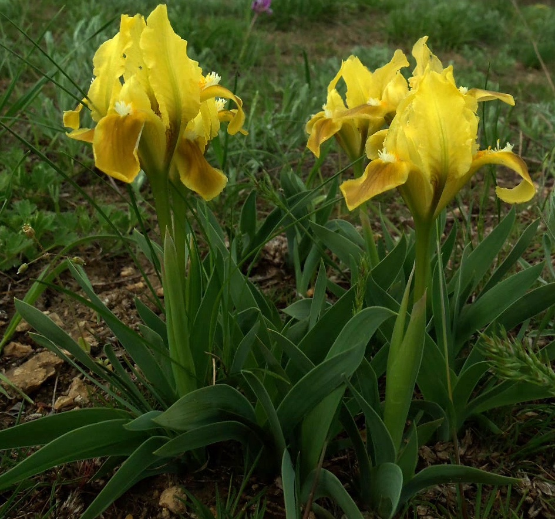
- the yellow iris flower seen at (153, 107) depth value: 29.2 cm
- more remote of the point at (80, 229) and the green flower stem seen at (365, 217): the point at (80, 229)
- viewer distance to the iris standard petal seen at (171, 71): 28.6 cm
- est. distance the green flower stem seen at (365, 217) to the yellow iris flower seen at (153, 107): 13.0 cm
